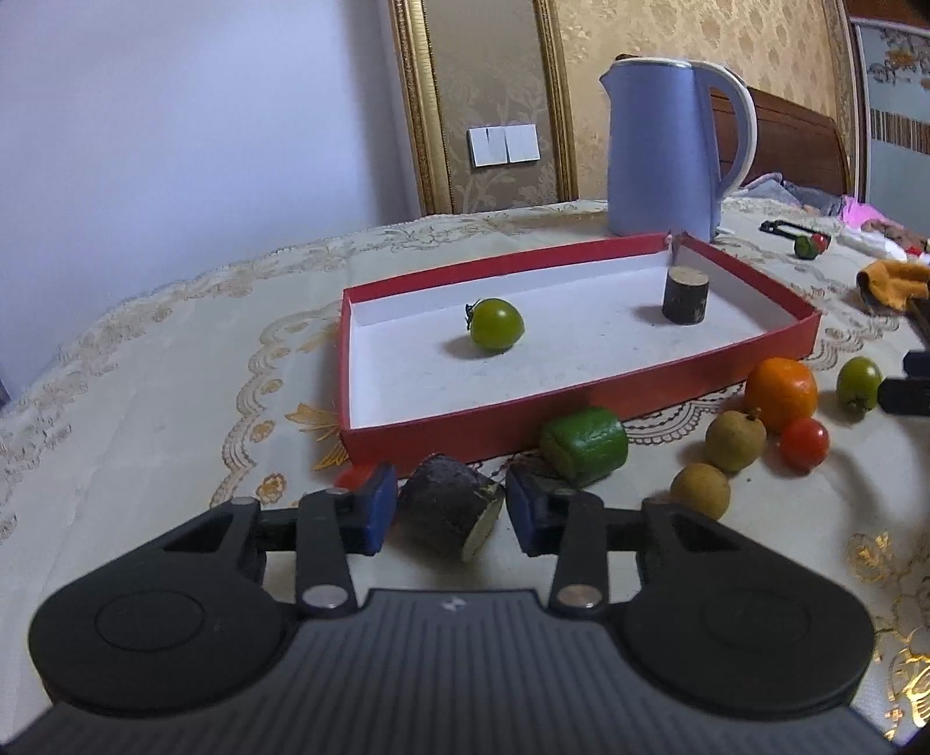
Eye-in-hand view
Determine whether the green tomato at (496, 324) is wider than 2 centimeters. Yep.
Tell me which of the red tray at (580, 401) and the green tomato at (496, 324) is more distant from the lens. Looks like the green tomato.
